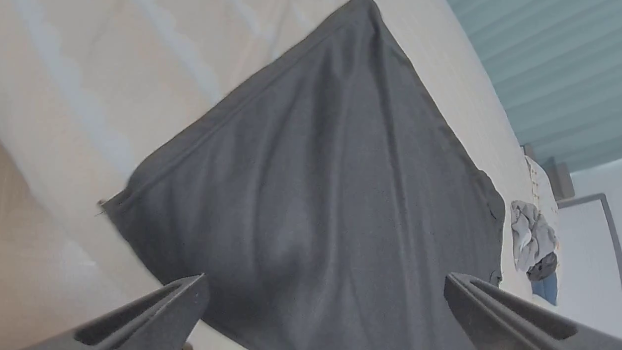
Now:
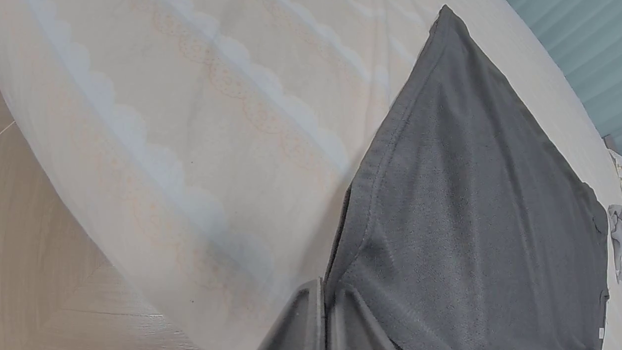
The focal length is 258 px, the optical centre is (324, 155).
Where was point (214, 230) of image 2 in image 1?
[94, 123]
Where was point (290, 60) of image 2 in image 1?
[189, 7]
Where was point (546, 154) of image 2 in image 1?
[439, 135]
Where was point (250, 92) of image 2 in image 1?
[147, 26]
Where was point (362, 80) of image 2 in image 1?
[250, 33]
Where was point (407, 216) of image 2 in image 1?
[260, 142]
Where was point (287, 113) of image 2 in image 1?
[173, 46]
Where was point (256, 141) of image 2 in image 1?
[142, 63]
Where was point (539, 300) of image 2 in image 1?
[405, 255]
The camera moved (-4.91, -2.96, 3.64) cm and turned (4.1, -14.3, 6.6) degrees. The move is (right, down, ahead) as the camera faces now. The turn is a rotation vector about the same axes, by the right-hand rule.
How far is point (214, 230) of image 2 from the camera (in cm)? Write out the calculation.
In image 1: (94, 123)
Lens distortion: too large to triangulate
Depth by eye ≈ 10.9 cm
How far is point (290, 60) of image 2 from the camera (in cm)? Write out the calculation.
In image 1: (189, 7)
Lens distortion: too large to triangulate
Depth by eye ≈ 16.5 cm
